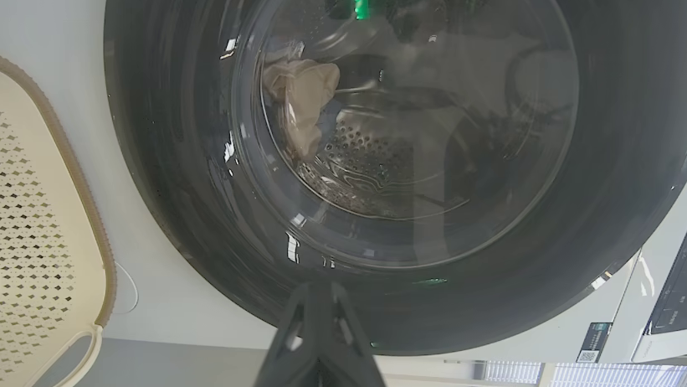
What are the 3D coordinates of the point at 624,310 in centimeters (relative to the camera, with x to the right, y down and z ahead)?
(28.1, 11.7, 40.5)

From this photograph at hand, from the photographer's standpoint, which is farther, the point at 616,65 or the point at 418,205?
the point at 418,205

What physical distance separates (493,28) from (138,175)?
1.061 feet

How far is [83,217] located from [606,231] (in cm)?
49.8

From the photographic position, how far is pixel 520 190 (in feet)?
1.156

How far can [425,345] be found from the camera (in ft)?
1.319

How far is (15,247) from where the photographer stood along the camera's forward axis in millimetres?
435

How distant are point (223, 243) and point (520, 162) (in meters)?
0.274

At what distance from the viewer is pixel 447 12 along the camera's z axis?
33.2 centimetres

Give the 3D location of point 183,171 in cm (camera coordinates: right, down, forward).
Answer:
(-14.1, -1.9, 36.0)

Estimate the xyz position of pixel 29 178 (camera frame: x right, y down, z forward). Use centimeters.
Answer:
(-32.4, -1.6, 40.7)

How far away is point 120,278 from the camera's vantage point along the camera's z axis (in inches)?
19.19

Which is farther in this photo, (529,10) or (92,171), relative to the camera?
(92,171)

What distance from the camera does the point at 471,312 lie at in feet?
1.257

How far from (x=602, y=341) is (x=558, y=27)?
0.326 metres

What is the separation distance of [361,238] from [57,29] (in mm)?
337

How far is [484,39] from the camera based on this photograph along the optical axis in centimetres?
33.2

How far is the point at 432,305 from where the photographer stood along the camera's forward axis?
39.0 cm

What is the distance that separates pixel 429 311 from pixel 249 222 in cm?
19.4

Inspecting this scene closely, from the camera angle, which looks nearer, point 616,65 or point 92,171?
point 616,65

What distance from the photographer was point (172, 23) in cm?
30.8
